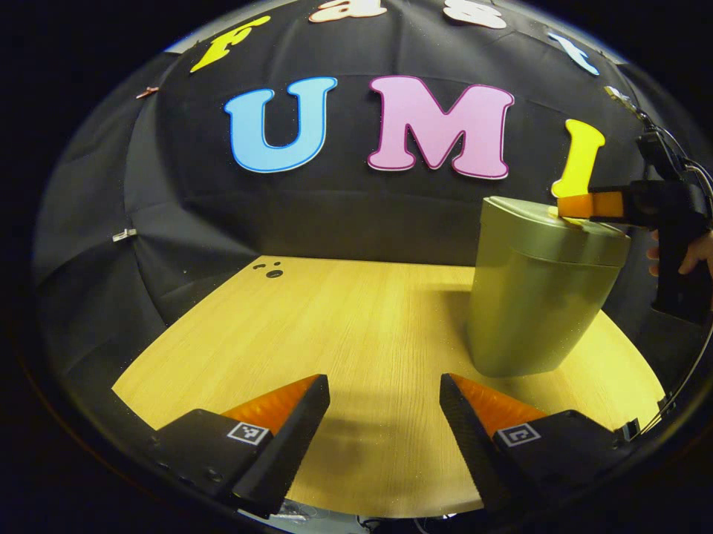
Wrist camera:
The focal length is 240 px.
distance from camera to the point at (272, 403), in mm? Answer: 105 mm or so.
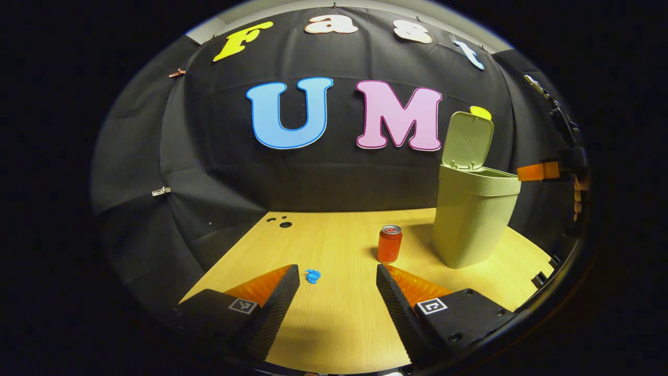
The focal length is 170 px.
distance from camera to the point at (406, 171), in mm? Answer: 653 mm or so.
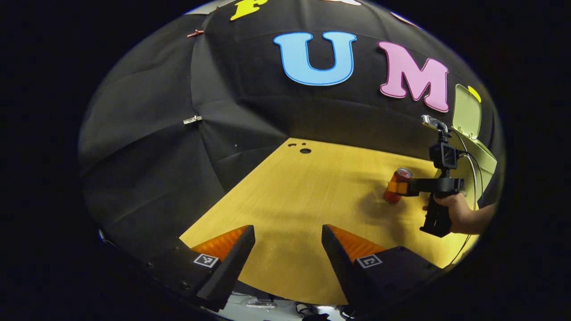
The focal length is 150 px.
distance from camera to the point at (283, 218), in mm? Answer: 348 mm or so.
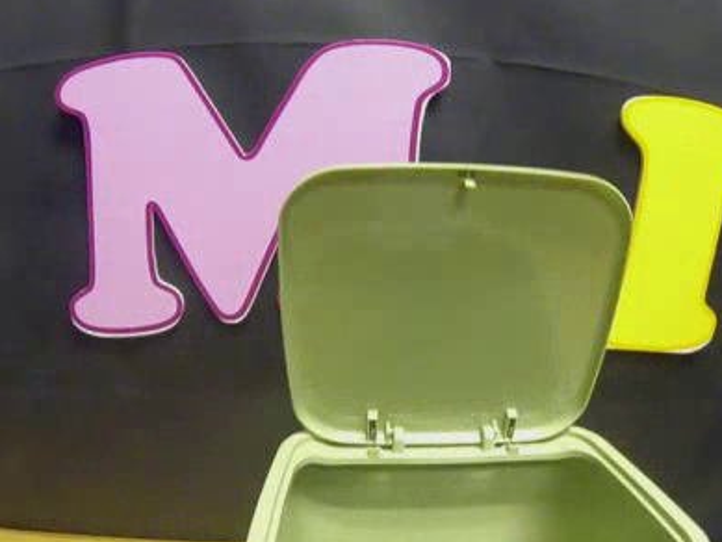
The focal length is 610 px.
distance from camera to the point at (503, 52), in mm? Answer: 499 mm or so.
